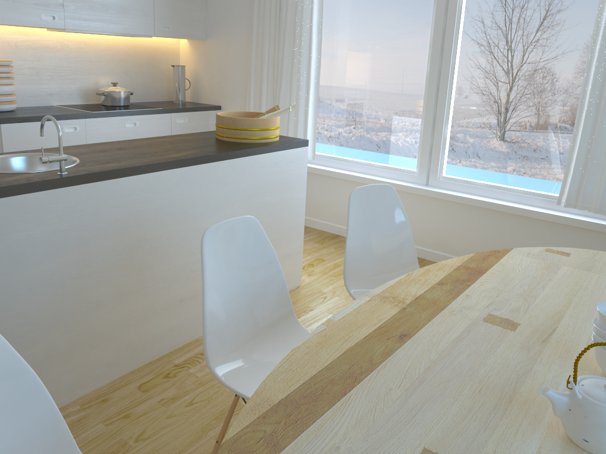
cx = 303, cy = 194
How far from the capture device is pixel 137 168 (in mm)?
2209

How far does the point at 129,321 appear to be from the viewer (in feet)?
7.66

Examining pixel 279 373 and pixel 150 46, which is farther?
pixel 150 46

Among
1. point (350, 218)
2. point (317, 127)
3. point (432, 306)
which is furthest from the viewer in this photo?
point (317, 127)

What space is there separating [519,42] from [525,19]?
0.48ft

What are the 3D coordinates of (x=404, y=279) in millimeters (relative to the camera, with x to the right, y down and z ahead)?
(338, 284, 1744)

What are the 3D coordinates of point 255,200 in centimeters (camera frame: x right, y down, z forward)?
(-26, 4, 287)

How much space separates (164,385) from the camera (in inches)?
90.6

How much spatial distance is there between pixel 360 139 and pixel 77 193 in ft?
8.63

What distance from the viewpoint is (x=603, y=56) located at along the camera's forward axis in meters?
3.00

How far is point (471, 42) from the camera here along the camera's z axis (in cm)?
358

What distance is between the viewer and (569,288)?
1.74 metres

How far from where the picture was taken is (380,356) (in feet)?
4.19

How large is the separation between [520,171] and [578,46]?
843 millimetres

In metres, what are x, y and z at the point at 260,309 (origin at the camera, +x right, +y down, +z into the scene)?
(-0.15, 0.40, 1.81)

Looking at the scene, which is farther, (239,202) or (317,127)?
(317,127)

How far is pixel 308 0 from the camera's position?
13.6 feet

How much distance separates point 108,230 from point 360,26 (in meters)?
2.70

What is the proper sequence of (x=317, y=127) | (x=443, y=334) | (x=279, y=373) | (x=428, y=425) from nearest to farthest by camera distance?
(x=428, y=425), (x=279, y=373), (x=443, y=334), (x=317, y=127)

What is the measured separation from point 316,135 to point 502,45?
5.41 ft

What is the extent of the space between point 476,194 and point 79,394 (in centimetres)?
277

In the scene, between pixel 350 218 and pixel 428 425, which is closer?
pixel 428 425

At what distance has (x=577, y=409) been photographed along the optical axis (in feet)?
3.21
